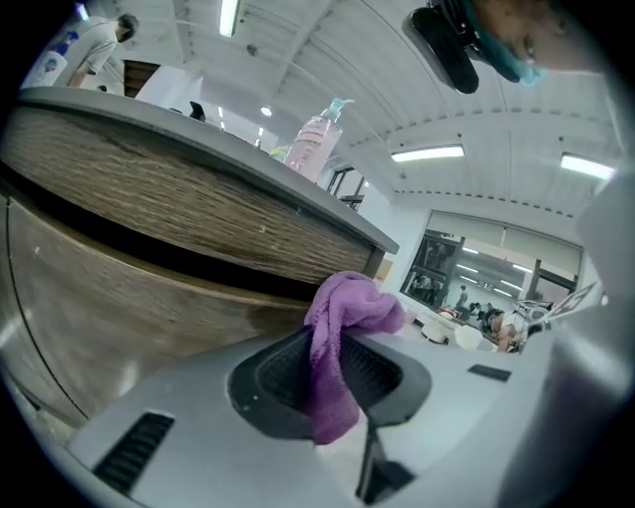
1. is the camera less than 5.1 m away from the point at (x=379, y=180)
yes
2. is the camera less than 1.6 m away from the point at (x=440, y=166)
no
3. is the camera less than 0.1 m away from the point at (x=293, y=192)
yes
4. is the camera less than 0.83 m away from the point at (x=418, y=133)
no
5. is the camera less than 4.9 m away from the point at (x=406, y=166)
yes
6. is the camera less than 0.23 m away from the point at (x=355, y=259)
yes
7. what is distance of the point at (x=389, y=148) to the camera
around 2.24 m
